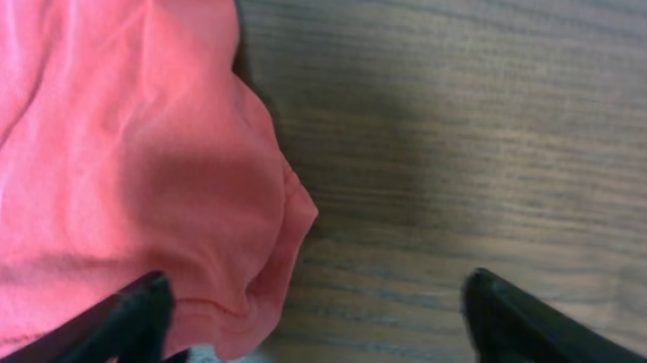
TCP line-up move for the red cloth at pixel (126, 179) (centimetres; positive means right and up)	[-6.5, 1.1]
forward reach from the gripper tips to the red cloth (centimetres)	3.7
